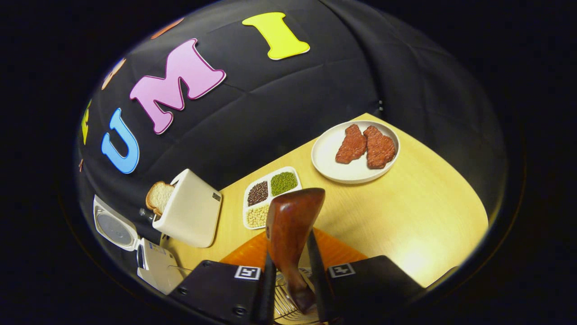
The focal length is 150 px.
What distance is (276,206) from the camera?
62 millimetres

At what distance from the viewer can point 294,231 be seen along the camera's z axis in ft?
0.21

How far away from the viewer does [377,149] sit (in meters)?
0.26

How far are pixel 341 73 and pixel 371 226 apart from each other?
0.61 meters

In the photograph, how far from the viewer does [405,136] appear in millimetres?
256

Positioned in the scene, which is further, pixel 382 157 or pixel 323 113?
pixel 323 113

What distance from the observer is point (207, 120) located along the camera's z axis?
1.377ft

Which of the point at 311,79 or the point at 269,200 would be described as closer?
the point at 269,200

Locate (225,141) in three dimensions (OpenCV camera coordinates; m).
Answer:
(-0.235, -0.102, 0.482)

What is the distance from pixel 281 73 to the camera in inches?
15.84

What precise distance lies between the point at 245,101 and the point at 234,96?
0.04 metres

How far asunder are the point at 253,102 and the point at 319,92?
252 millimetres

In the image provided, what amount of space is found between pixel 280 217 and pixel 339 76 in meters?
0.63

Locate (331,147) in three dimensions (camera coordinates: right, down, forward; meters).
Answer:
(0.107, -0.053, 0.356)

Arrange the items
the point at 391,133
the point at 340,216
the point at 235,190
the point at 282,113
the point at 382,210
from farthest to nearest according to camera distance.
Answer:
the point at 282,113, the point at 235,190, the point at 391,133, the point at 340,216, the point at 382,210

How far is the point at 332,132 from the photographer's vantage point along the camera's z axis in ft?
1.23

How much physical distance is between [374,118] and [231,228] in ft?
1.74

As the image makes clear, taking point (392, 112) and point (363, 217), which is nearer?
point (363, 217)

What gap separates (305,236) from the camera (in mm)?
69

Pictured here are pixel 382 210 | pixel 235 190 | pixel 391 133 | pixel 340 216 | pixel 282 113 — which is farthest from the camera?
pixel 282 113

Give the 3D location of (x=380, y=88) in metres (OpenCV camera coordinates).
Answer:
(0.449, -0.431, 0.502)

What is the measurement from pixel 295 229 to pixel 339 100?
0.61m

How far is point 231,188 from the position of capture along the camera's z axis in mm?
452
